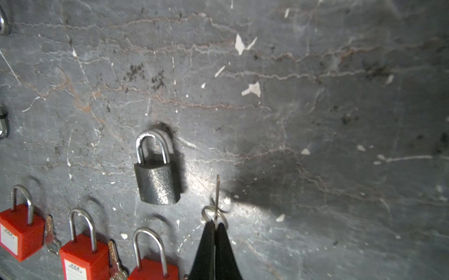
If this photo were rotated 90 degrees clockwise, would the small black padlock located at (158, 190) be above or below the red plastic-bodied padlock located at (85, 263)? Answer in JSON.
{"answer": "below"}
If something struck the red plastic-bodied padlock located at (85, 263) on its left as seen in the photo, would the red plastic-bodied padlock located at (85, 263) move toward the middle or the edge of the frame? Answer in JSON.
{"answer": "the middle"}
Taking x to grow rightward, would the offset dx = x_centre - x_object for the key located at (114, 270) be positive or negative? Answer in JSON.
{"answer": "positive"}
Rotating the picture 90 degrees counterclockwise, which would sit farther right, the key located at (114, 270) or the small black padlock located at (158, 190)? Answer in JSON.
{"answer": "the key"}
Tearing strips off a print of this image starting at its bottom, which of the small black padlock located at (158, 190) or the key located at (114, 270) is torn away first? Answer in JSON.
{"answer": "the key"}
